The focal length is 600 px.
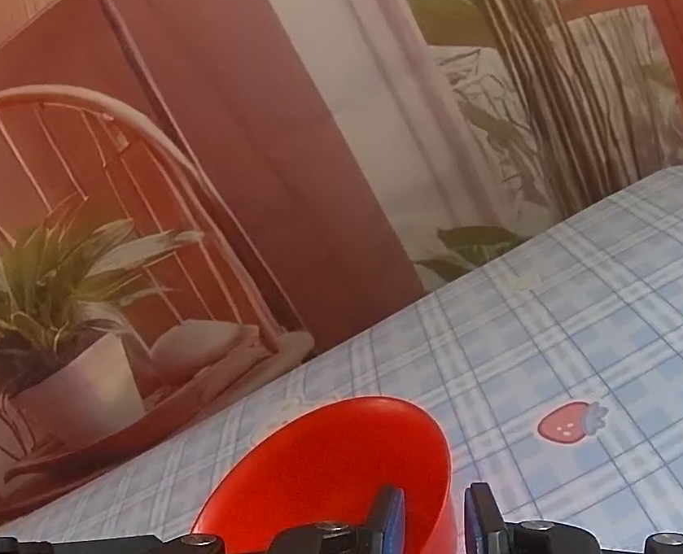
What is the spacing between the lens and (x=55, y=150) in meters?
0.464

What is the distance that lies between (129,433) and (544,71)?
19.75 inches

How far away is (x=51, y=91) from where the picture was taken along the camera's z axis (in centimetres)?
44.4

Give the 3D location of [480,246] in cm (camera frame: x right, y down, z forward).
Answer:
(12.3, -2.9, 53.4)

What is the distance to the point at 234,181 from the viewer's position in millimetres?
497

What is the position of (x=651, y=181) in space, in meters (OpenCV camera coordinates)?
(0.218, -0.074, 0.393)

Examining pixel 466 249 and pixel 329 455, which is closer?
pixel 329 455

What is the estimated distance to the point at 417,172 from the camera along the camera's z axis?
0.505m

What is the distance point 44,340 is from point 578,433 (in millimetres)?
475

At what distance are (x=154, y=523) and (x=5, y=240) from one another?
29.4 cm

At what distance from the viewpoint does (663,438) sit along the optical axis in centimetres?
20.8

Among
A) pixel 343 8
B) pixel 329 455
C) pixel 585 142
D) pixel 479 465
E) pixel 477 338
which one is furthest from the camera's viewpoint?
pixel 585 142

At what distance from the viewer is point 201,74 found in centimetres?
45.6

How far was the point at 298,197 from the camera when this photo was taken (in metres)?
0.509

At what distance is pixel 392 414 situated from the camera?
0.209m

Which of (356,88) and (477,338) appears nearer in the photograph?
(477,338)

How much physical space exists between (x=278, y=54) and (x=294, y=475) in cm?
34.0

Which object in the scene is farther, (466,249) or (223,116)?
(466,249)

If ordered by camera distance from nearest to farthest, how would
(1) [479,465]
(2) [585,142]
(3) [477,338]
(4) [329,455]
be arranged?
(4) [329,455]
(1) [479,465]
(3) [477,338]
(2) [585,142]

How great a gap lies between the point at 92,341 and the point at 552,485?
0.441 metres

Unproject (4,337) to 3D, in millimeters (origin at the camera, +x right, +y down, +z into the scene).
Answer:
(-324, 46, 518)

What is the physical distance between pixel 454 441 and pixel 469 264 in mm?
285

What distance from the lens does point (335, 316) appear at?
1.825 feet
